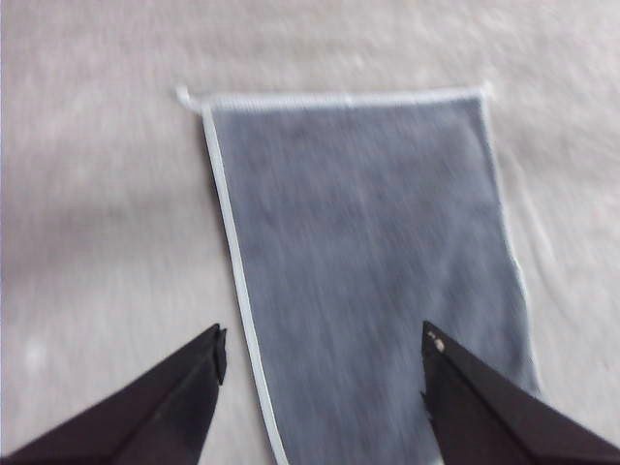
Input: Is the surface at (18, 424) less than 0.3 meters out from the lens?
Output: Yes
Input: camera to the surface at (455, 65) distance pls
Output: Approx. 0.362 meters
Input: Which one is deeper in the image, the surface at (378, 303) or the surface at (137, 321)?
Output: The surface at (378, 303)
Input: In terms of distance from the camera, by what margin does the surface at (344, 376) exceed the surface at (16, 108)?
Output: Approx. 0.052 meters
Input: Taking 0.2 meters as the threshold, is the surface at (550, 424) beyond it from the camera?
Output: No
